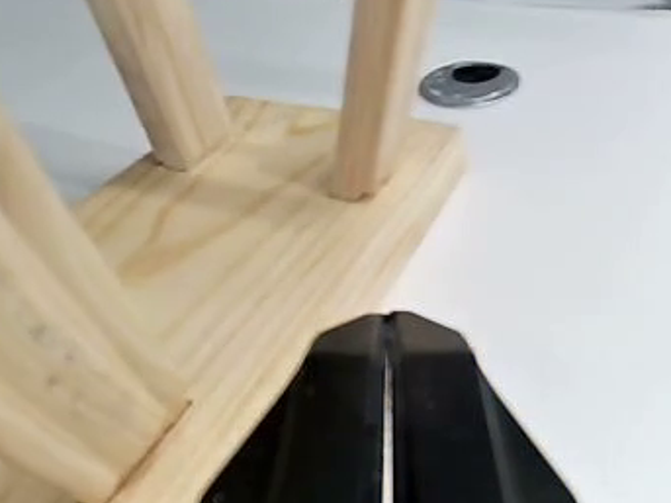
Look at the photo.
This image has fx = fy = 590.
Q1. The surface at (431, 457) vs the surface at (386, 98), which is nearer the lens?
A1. the surface at (431, 457)

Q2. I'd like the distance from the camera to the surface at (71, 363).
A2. approximately 132 millimetres

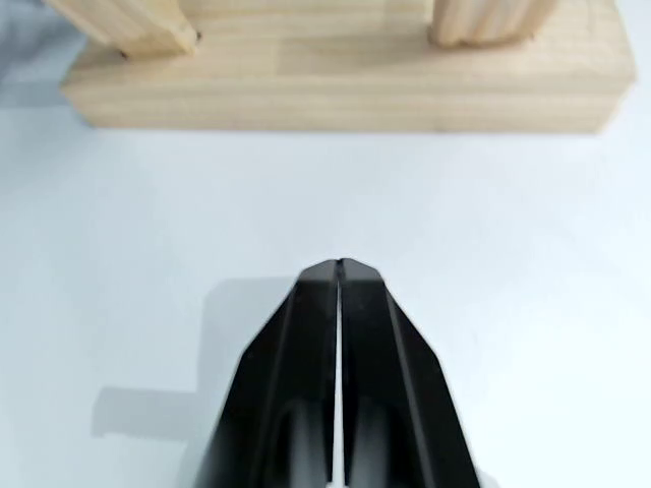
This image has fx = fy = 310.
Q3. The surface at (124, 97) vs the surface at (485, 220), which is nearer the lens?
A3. the surface at (485, 220)

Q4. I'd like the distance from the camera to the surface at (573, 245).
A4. approximately 117 millimetres

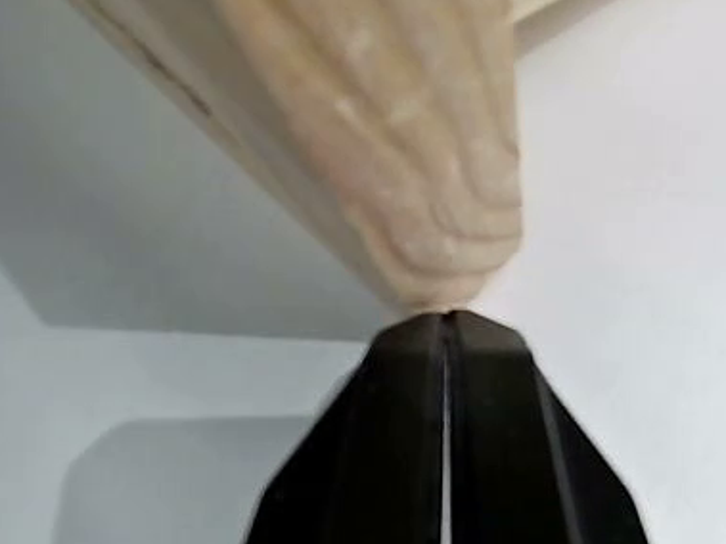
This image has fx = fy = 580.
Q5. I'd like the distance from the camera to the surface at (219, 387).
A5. approximately 104 millimetres

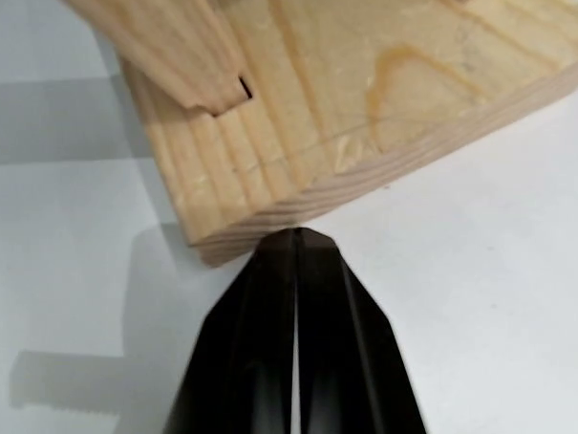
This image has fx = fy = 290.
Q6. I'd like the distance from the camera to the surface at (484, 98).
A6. approximately 89 millimetres

